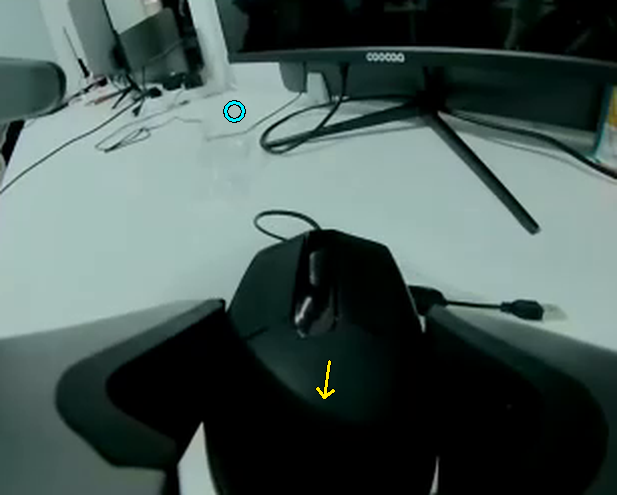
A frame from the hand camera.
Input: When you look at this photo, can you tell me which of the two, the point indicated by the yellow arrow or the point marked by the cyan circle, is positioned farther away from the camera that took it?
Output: the point marked by the cyan circle
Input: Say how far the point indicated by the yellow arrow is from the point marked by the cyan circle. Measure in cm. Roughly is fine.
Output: ~56 cm
